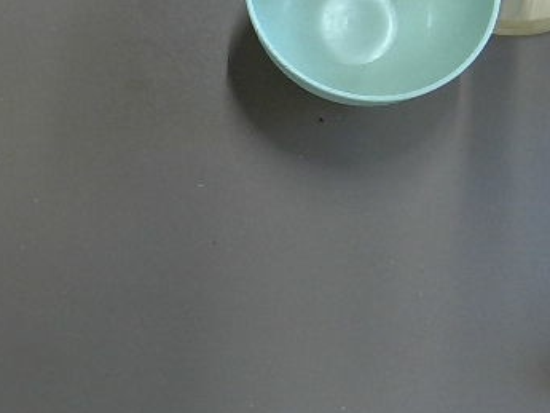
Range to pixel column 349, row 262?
Depth: 0.423 metres.
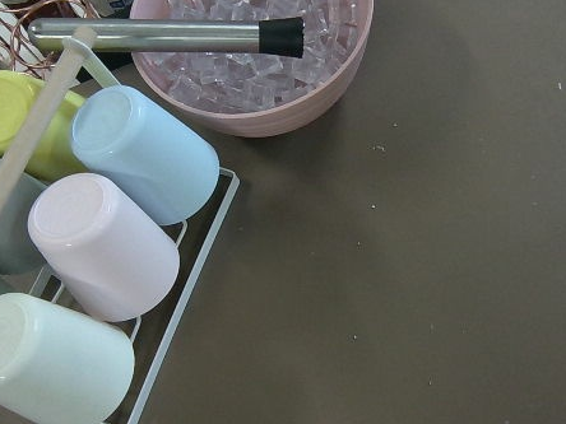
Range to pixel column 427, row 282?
Depth: 0.461 metres.
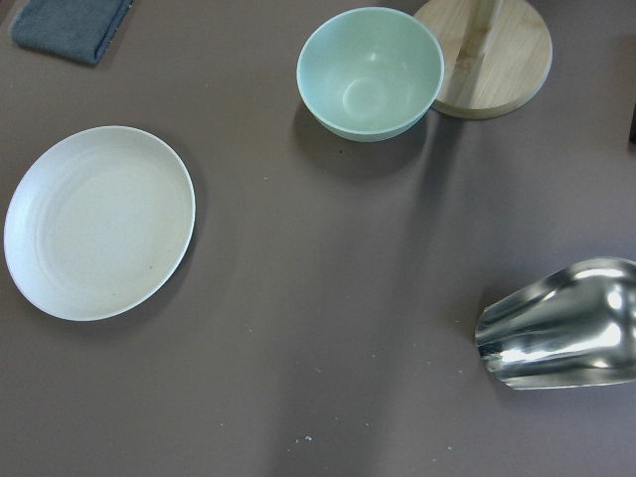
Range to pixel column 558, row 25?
Depth: 0.472 metres.
